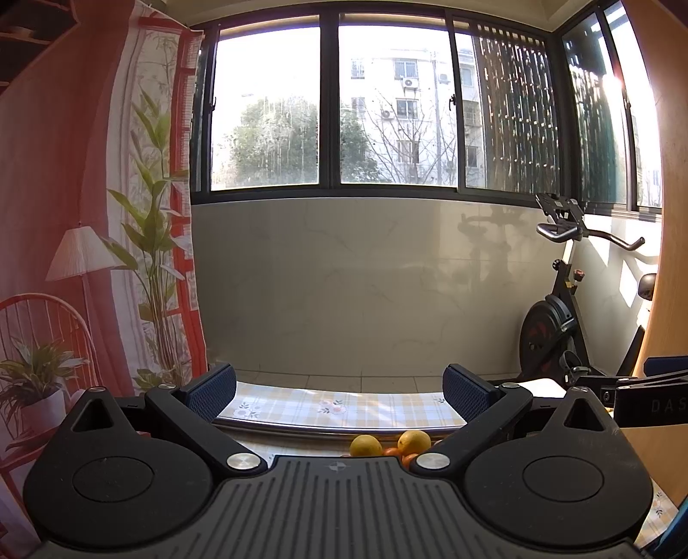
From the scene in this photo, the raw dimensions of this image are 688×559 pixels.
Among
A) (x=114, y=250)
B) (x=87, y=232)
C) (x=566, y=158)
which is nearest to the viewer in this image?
(x=87, y=232)

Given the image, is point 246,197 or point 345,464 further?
point 246,197

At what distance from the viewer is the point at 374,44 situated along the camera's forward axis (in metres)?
1.49

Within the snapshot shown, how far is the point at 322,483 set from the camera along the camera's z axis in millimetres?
54

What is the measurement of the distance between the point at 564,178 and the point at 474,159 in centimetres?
61.7

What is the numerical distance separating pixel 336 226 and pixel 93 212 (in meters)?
1.17

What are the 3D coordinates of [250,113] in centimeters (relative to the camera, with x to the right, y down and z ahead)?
(-52.3, -105.5, 165.9)

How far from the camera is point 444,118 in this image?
1567 millimetres

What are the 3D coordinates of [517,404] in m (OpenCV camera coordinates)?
(0.052, 0.033, 0.080)

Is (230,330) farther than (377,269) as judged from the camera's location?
Yes

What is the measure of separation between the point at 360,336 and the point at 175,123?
1361 mm

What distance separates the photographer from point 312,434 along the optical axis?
574 millimetres

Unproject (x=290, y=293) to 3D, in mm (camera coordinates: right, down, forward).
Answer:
(-262, 15, 1719)

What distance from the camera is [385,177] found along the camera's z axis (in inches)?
66.64

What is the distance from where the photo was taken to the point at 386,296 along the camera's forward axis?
167.8 centimetres

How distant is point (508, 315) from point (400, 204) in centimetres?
87.0

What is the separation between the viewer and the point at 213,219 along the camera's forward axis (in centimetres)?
167.0

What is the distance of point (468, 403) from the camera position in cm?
11.0

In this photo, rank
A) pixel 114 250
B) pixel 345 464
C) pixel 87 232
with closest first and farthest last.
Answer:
pixel 345 464 → pixel 87 232 → pixel 114 250

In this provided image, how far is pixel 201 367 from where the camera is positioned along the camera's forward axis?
115.0cm

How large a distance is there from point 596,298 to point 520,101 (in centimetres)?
128.2

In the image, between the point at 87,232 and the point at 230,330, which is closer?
the point at 87,232

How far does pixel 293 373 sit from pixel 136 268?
1.18 meters
